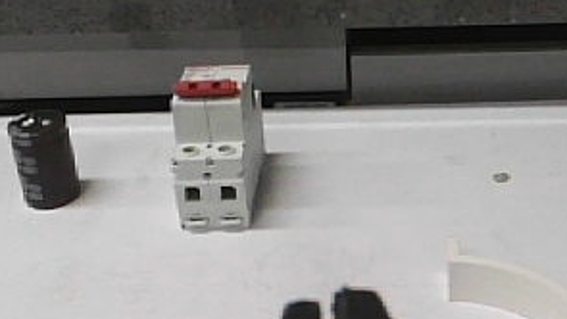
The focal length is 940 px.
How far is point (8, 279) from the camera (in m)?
0.451
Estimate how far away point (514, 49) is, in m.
0.577
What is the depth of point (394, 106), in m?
0.591
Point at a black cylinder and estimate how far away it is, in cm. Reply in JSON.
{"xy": [37, 133], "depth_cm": 48.7}
